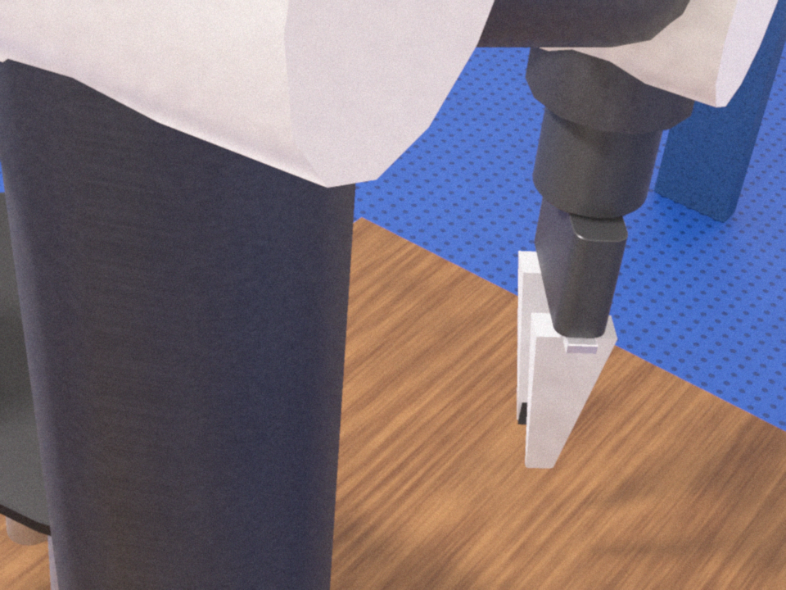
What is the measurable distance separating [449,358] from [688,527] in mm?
209

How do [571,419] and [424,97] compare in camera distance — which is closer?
[424,97]

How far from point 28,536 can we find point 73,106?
62.8 centimetres

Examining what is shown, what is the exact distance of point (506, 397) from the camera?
3.386ft

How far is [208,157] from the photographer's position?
30.5 cm

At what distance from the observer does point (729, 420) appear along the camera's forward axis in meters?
1.04

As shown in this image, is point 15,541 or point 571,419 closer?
point 571,419

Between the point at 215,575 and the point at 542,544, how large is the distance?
1.818 feet

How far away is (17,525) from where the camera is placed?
2.874ft

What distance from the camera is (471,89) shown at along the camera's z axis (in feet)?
9.72

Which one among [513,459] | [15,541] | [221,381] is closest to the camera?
[221,381]

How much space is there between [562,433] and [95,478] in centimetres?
48.9

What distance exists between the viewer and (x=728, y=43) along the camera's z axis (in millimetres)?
633

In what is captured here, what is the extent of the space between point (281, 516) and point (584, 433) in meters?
0.64

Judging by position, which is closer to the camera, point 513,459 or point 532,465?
point 532,465

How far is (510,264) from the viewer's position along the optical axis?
2.52 metres

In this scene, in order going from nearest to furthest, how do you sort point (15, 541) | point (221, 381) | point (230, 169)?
point (230, 169), point (221, 381), point (15, 541)

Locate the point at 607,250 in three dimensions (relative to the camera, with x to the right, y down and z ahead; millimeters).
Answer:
(105, -22, 731)

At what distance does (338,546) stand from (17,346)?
0.30 metres

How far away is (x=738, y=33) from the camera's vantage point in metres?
0.65

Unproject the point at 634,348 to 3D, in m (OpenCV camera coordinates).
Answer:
(0.384, 0.085, 2.379)

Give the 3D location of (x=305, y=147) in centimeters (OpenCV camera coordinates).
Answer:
(-1.6, -2.7, 26.9)

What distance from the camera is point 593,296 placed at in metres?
0.75
